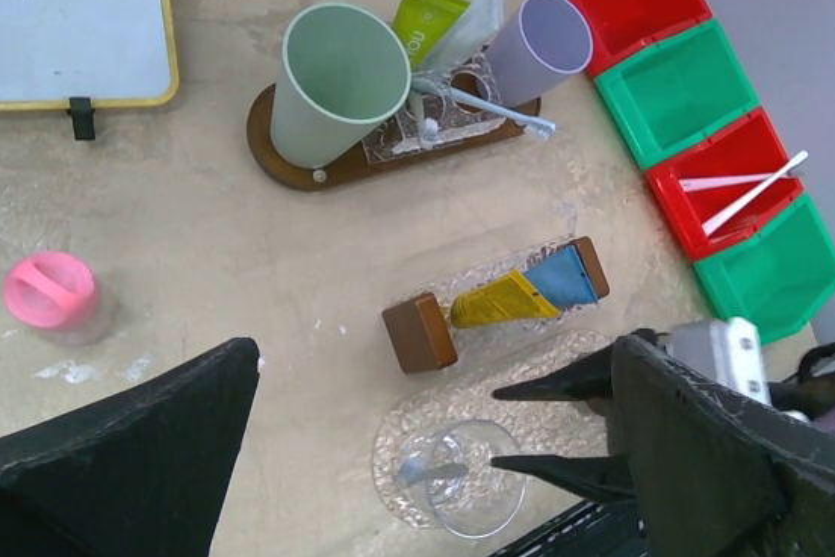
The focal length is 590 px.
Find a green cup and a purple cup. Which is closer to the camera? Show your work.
Green cup: pixel (345, 71), depth ≈ 45.5 cm
Purple cup: pixel (551, 26), depth ≈ 54.8 cm
Comparison: 45.5 < 54.8
Closer to the camera: green cup
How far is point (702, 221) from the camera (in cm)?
72.1
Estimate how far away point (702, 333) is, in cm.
26.7
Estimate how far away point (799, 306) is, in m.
0.700
